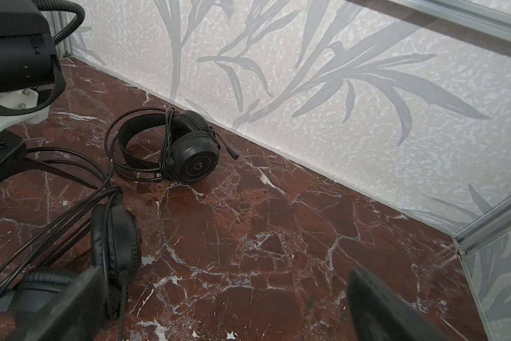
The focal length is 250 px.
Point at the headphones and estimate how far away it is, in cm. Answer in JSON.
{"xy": [186, 163], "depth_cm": 46.1}
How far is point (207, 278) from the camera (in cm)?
39.2
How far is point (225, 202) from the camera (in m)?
0.504
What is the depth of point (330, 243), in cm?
48.6
